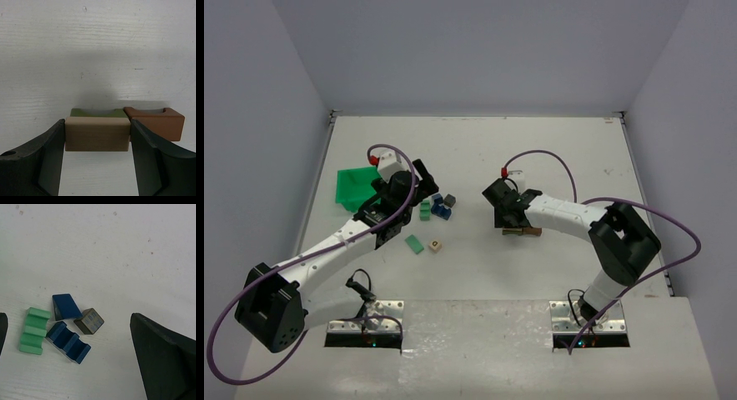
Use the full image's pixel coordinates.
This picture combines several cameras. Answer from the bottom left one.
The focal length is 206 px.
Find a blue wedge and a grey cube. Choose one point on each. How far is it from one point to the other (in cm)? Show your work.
Blue wedge: pixel (66, 306), depth ≈ 30.2 cm
Grey cube: pixel (89, 320), depth ≈ 30.5 cm
Gap across the image ≈ 4.0 cm
Depth gap = 30.5 - 30.2 = 0.3 cm
Total distance = √(gap across the image² + depth gap²) = √(4.0² + 0.3²) = 4.0 cm
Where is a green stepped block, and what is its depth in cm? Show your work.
Location: (33, 330)
Opposite edges: (29, 352), (39, 309)
Span in the image = √((39 - 29)² + (352 - 309)²) = 44 px
True span ≈ 5.8 cm
Depth = focal length · true span / span in the image = 206 · 5.8 / 44 = 27.2 cm
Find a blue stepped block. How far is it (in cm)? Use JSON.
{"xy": [68, 341], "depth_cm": 28.8}
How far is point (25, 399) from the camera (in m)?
0.28
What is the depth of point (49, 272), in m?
0.33
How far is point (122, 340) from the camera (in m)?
0.35
